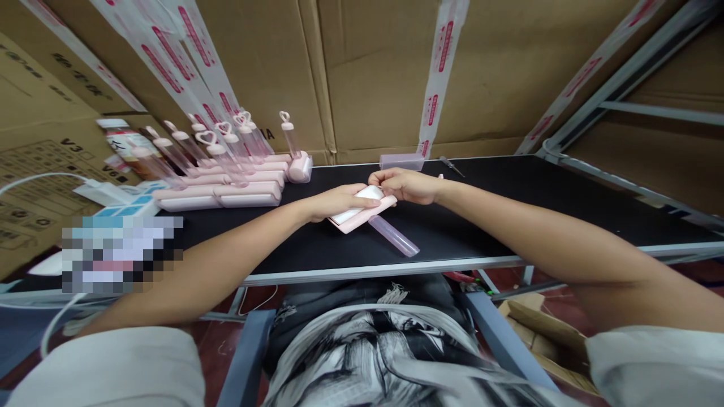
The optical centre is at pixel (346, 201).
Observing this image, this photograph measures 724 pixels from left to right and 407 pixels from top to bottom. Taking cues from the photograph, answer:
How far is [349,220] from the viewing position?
0.290m

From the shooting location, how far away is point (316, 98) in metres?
0.387

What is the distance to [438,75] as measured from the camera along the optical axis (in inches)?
14.46

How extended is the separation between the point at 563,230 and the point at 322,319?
0.441m

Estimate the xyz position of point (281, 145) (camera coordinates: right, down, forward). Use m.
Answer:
(-0.171, -0.195, 0.467)

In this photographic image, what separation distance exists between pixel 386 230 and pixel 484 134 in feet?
1.590

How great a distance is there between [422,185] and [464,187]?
57mm

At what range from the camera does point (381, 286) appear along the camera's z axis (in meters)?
0.441

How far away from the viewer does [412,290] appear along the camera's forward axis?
429 mm

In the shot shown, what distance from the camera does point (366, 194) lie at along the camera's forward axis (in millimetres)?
300

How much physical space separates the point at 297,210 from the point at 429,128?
1.442 feet

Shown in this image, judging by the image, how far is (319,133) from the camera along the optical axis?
1.477 ft

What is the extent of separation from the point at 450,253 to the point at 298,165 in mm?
387

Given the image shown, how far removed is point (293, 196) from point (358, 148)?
0.250m

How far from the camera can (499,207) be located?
241mm

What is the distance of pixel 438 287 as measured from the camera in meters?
0.454

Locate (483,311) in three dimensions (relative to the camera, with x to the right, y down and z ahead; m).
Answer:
(0.292, 0.306, 0.383)

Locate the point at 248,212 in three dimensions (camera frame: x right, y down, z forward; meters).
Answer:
(-0.221, 0.031, 0.404)
